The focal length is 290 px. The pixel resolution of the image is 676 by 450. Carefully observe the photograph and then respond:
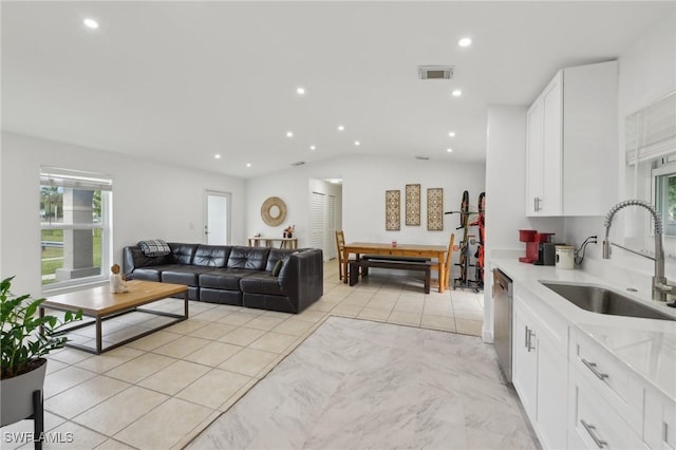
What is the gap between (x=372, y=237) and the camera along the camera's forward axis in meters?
6.68

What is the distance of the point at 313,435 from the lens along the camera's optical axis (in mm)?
1705

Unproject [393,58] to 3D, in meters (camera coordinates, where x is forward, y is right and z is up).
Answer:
(2.49, 0.48, 1.43)

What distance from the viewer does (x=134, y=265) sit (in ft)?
15.9

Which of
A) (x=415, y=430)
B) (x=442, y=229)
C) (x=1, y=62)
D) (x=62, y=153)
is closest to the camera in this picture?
(x=415, y=430)

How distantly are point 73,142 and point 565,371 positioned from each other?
608 cm

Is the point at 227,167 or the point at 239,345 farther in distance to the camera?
the point at 227,167

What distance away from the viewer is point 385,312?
394 cm

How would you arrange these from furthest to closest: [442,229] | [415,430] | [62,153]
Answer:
1. [442,229]
2. [62,153]
3. [415,430]

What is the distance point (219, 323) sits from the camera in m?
3.43

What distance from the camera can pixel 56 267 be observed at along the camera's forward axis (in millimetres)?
4355

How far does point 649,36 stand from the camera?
1757 millimetres

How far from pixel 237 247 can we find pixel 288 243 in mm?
2761

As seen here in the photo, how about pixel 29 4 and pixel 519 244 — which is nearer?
pixel 29 4

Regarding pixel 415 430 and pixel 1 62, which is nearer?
pixel 415 430

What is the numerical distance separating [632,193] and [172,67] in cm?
377

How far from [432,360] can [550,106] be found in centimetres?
238

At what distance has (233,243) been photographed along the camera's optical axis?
309 inches

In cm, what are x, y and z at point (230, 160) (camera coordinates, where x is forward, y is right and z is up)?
(628, -233, 141)

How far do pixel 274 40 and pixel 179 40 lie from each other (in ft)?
2.48

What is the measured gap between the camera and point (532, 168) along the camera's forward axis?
9.09 feet

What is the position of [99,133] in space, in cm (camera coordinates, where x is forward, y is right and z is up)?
(411, -338, 130)

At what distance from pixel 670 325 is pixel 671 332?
109 millimetres
